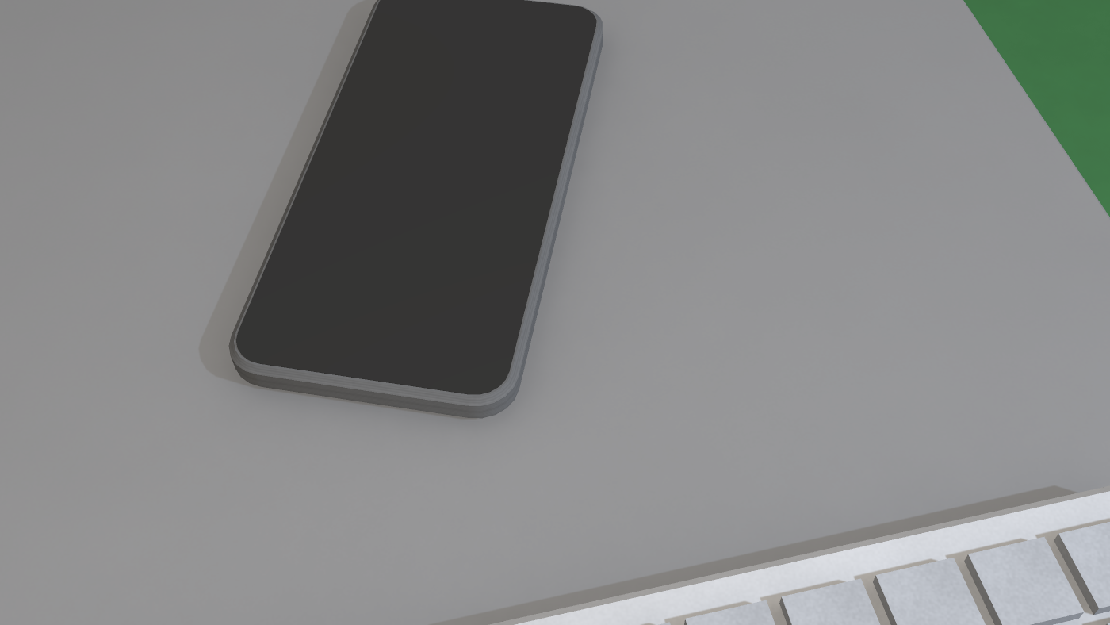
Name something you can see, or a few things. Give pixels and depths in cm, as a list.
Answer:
- phone (426, 209): 30.2 cm

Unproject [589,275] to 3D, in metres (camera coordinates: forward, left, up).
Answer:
(0.299, -0.009, 0.009)

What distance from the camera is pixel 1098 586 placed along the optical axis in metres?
0.229

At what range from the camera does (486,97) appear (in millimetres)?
327

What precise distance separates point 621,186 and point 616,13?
0.071 m

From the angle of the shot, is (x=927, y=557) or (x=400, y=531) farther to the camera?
(x=400, y=531)

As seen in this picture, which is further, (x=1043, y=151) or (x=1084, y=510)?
(x=1043, y=151)

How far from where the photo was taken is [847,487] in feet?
0.860

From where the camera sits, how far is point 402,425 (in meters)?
0.273

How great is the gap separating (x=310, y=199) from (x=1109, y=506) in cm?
19.6

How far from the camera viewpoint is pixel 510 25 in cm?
34.6

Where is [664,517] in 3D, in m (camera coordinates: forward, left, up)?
(0.258, -0.023, -0.044)

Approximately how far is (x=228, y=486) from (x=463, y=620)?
0.061 meters

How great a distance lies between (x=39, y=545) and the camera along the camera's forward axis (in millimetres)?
256

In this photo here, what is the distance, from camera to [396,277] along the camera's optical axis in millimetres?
289

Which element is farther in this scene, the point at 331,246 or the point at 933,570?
the point at 331,246

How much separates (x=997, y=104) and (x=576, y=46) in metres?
0.118

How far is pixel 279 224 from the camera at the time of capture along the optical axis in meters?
0.302
